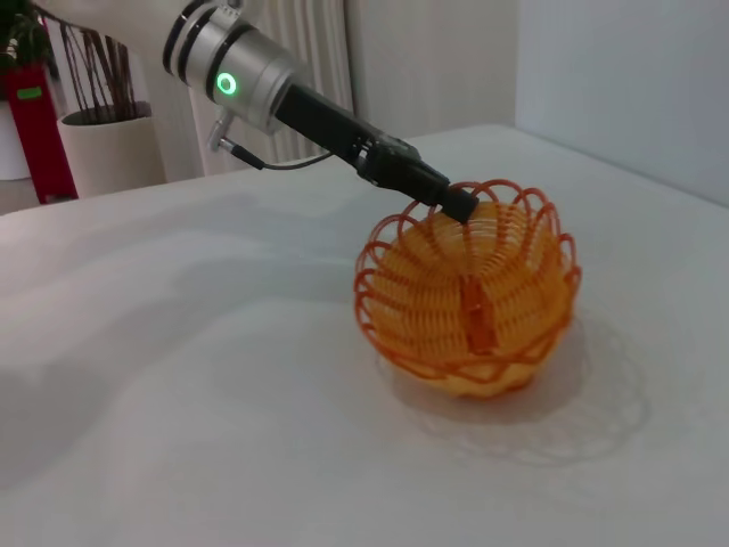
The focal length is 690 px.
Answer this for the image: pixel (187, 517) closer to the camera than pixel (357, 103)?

yes

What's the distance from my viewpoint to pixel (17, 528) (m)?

Depth: 0.311m.

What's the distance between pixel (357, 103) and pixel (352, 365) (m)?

It's about 1.443m.

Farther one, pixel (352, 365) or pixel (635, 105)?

Looks like pixel (635, 105).

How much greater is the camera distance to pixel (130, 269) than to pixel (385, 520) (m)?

Estimated 0.261m.

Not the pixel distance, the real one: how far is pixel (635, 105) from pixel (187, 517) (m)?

It comes to 0.538m.

